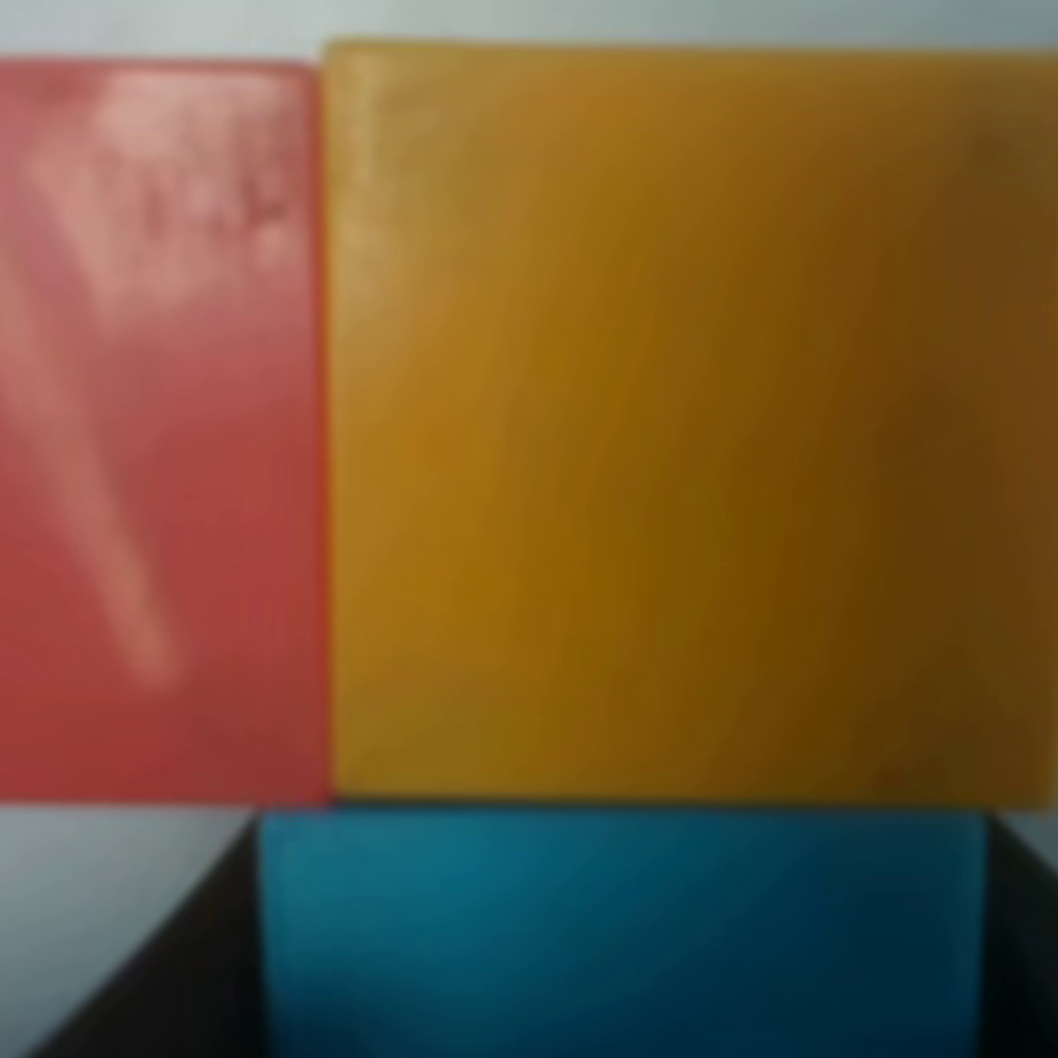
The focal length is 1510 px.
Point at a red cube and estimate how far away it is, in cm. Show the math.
Position in the image: (33, 433)
Edges: (38, 60), (38, 800)
Size in the image = 800 − 60 = 740 px
Real size ≈ 4.2 cm
Depth = focal length × real size ÷ size in the image = 1510 × 4.2 ÷ 740 = 8.6 cm
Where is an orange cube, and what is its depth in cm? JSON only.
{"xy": [704, 423], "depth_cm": 8.2}
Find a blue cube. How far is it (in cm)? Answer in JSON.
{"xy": [617, 930], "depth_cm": 9.1}
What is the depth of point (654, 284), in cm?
8.1
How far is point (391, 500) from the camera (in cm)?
8.3
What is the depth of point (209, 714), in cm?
8.7
